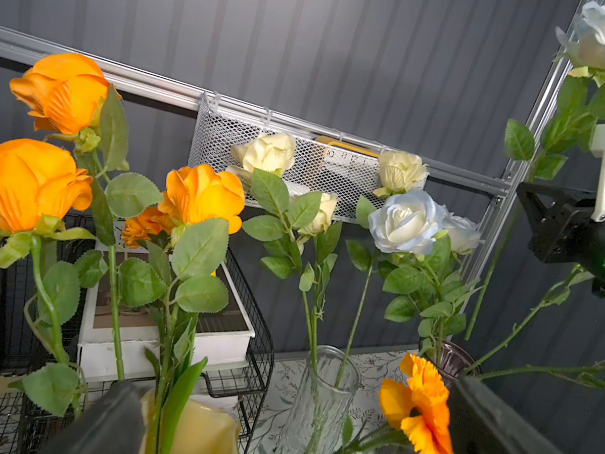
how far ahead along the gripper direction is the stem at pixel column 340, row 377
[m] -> 0.26 m
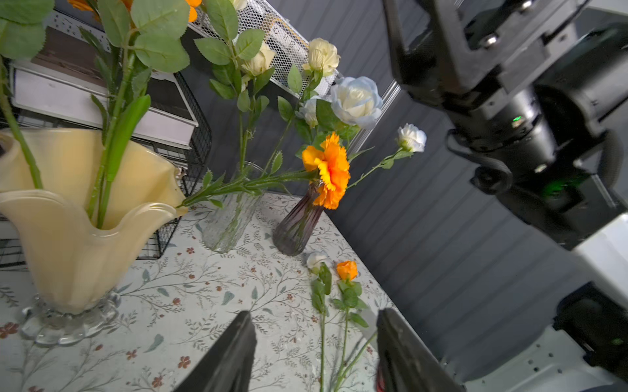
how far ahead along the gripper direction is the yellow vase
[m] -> 0.10 m
